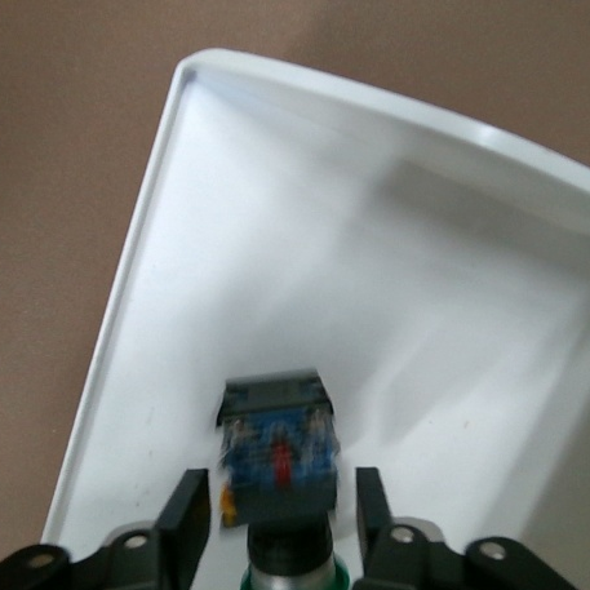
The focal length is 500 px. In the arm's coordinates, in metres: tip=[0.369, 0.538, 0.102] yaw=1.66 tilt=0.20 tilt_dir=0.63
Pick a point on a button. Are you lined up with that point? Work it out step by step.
Button: pixel (279, 444)
Going straight down, the gripper lands at: (281, 493)
Error right in the picture ~ 0.000 m
Error up in the picture ~ 0.018 m
Picture right, in the arm's axes = (cos(yaw), sin(yaw)) = (cos(1.66), sin(1.66)) = (-0.089, 0.996)
Picture up, in the arm's axes = (-sin(yaw), cos(yaw)) = (-0.996, -0.089)
Move = error right * picture right + error up * picture up = 0.000 * (-0.089, 0.996) + 0.018 * (-0.996, -0.089) = (-0.018, -0.002) m
Goal = tip + move = (0.369, 0.538) + (-0.018, -0.002) = (0.351, 0.536) m
Length of the move = sqrt((-0.018)**2 + (-0.002)**2) = 0.018 m
Lined up (within 0.02 m)? 0.018 < 0.02, so yes
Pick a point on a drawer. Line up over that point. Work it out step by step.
Drawer: pixel (442, 298)
Going straight down, the gripper lands at: (281, 493)
Error right in the picture ~ 0.072 m
Error up in the picture ~ 0.049 m
Picture right, in the arm's axes = (cos(yaw), sin(yaw)) = (cos(1.66), sin(1.66)) = (-0.089, 0.996)
Picture up, in the arm's axes = (-sin(yaw), cos(yaw)) = (-0.996, -0.089)
Move = error right * picture right + error up * picture up = 0.072 * (-0.089, 0.996) + 0.049 * (-0.996, -0.089) = (-0.055, 0.067) m
Goal = tip + move = (0.369, 0.538) + (-0.055, 0.067) = (0.314, 0.605) m
Length of the move = sqrt((-0.055)**2 + 0.067**2) = 0.087 m
Lined up already (within 0.02 m)? 0.087 >= 0.02, so no
